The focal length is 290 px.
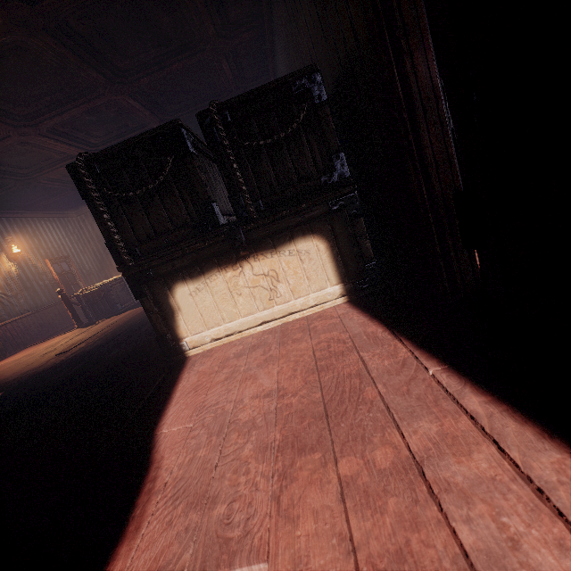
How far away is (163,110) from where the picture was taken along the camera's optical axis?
6379 millimetres

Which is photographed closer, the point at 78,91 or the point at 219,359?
the point at 219,359

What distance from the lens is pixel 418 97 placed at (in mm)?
1520

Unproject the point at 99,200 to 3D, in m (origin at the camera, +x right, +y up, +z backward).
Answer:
(-1.45, 0.66, -2.22)

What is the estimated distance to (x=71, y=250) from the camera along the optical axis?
35.4ft

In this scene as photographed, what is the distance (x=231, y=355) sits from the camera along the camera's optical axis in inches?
87.9

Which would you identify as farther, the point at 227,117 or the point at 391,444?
the point at 227,117

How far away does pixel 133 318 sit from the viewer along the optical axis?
19.4ft

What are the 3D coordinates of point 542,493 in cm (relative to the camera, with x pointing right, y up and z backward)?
(64, -52, -71)

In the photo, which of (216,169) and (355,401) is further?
(216,169)

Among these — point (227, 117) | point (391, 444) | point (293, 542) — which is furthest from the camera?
point (227, 117)

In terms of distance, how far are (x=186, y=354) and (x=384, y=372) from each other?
1817mm

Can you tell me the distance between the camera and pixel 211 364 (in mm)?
2211

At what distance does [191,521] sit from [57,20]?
529cm

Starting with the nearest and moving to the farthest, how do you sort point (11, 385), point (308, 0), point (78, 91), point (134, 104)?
1. point (308, 0)
2. point (11, 385)
3. point (78, 91)
4. point (134, 104)

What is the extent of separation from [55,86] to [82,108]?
788 millimetres

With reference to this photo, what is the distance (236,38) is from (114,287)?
667 cm

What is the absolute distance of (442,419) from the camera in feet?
3.31

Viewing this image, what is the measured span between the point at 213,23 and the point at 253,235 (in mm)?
4289

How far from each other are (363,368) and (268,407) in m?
0.52

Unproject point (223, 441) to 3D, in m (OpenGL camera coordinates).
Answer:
(-0.29, -0.72, -1.32)

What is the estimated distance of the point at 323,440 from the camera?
111cm

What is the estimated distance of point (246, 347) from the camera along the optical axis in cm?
228
